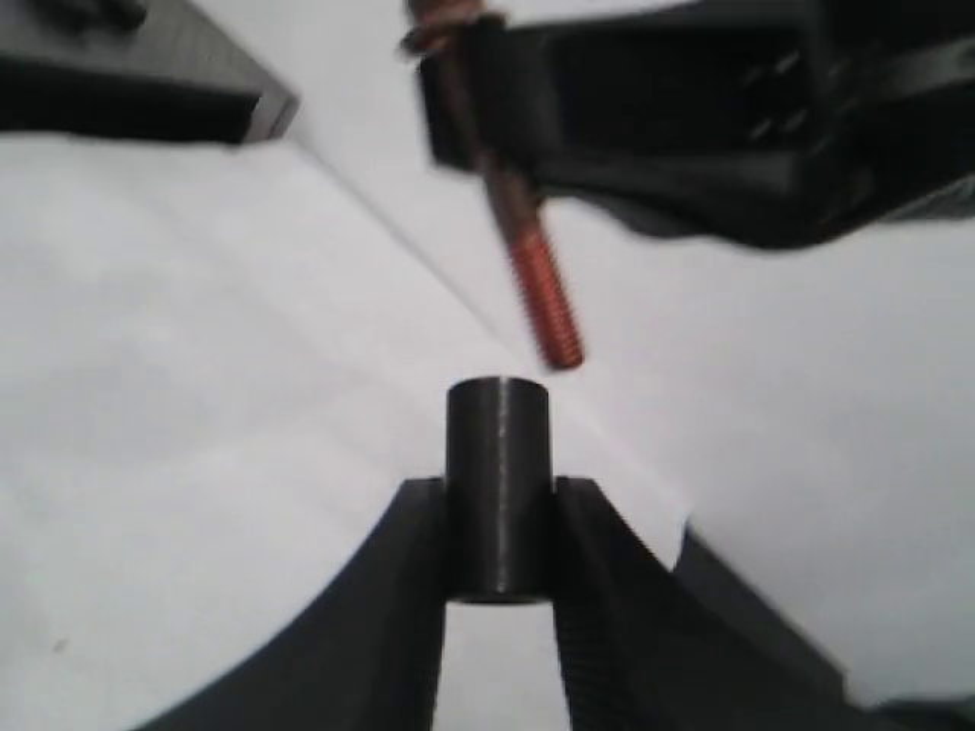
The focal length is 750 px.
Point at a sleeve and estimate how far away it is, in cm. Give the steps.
Position in the image: (498, 434)
Endpoints: (498, 376), (498, 603)
Size in the image = 603 - 376 = 227 px
Actual size ~ 3.4 cm
Distance = focal length * actual size / size in the image = 750 * 3.4 / 227 = 11.2 cm
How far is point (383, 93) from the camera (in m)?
0.811
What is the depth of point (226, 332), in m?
0.561
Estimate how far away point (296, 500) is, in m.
0.479
